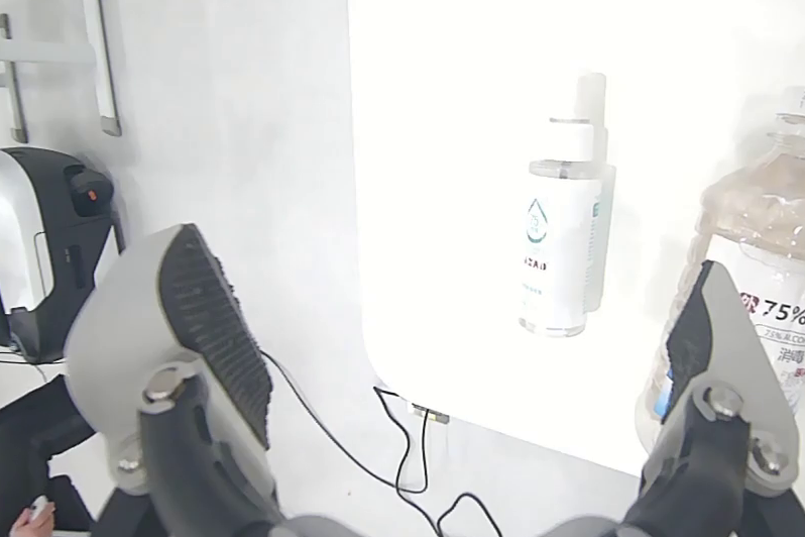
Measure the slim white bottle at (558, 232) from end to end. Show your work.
Physical size ≈ 11.6 cm
Edges: (547, 335), (571, 117)
Apparent size = sqrt((571 - 547)^2 + (335 - 117)^2) = 219 px
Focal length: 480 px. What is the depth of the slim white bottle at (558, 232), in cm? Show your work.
Depth = focal length * physical size / apparent size = 480 * 11.6 / 219 = 25.4 cm
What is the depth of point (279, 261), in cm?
131.4
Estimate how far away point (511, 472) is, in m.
1.112
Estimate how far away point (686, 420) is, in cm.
8.7
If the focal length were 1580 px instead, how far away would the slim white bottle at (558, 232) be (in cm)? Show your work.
Depth = focal length * physical size / apparent size = 1580 * 11.6 / 219 = 83.7 cm
